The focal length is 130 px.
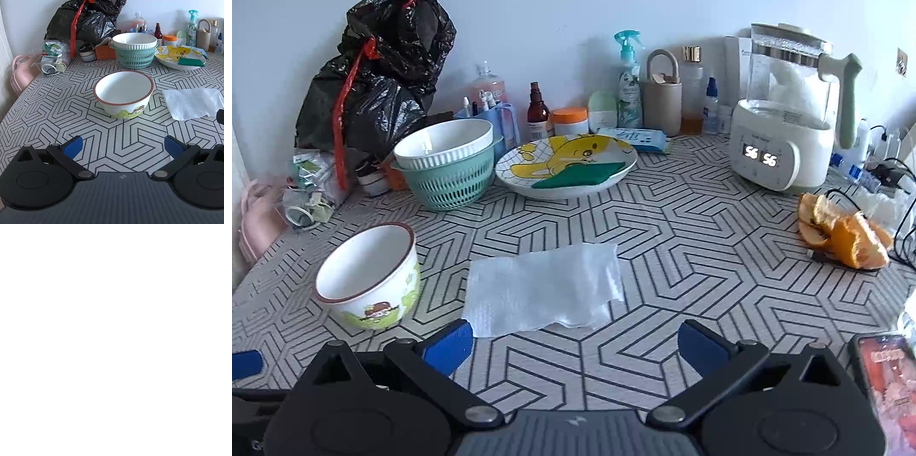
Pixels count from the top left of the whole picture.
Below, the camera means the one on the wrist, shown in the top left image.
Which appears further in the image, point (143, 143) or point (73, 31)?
point (73, 31)

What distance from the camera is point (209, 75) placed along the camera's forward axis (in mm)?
331

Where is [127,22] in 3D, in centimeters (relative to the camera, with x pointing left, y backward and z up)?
(-6.4, -49.9, 42.0)

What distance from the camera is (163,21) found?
468mm

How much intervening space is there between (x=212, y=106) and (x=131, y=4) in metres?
0.537

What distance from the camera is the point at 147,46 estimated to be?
316 millimetres

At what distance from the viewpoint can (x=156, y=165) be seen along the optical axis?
185 mm

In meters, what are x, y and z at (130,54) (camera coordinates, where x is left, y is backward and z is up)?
(-0.050, -0.339, 0.163)

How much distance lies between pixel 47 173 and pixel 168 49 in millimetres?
566

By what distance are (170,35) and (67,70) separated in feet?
1.660

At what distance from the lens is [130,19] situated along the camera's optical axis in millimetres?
485

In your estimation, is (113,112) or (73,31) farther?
(73,31)

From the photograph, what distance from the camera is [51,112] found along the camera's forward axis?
0.320m

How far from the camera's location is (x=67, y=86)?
0.399m

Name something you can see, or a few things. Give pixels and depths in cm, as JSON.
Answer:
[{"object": "patterned counter", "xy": [52, 112], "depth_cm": 32.0}]

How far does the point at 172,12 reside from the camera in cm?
41.9

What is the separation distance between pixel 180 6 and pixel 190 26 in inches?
4.34

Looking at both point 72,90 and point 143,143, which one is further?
point 72,90
